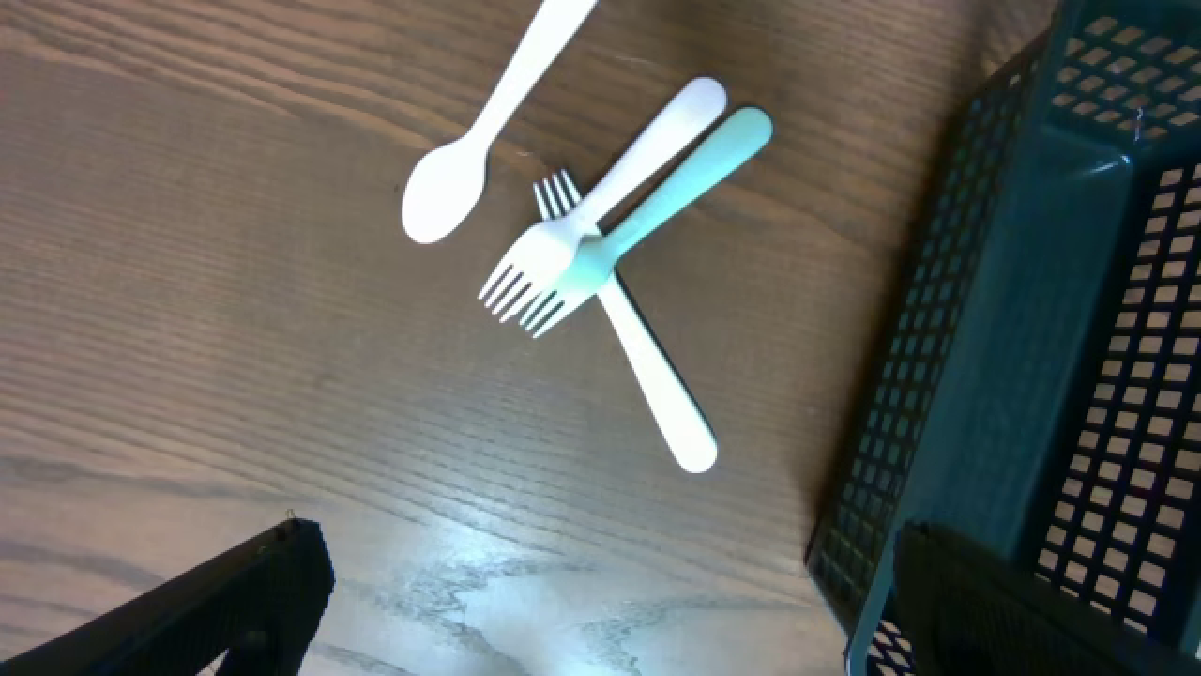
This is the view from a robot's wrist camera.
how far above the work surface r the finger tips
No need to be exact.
21 centimeters
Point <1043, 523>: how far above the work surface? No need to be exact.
2 centimeters
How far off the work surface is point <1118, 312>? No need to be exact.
2 centimeters
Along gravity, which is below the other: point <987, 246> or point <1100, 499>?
point <1100, 499>
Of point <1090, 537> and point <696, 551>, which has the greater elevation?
point <1090, 537>
